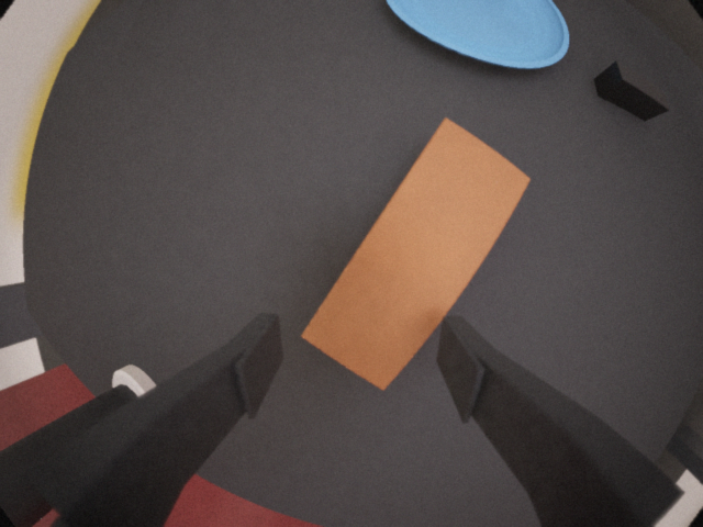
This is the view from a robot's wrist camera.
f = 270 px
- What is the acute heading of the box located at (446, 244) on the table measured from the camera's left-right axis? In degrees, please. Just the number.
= 57
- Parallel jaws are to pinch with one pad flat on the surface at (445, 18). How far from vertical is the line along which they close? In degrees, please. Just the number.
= 0
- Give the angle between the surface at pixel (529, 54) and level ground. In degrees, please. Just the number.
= 23
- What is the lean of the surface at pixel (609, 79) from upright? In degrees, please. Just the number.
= 0
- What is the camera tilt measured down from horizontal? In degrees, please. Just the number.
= 79
